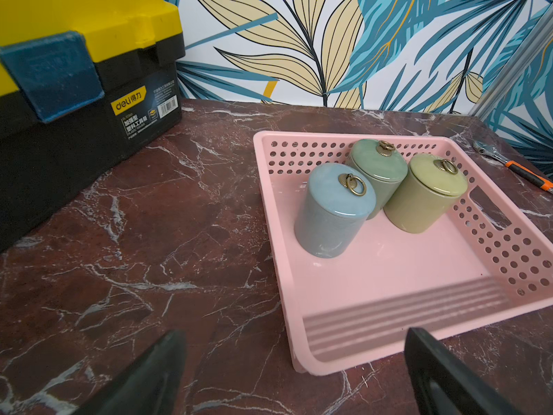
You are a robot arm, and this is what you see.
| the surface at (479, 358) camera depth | 10 in |
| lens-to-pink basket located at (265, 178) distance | 10 in |
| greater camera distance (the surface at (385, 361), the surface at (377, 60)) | the surface at (377, 60) |
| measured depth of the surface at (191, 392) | 8 in |
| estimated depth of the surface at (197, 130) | 17 in |
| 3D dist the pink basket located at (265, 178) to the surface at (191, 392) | 8 in |
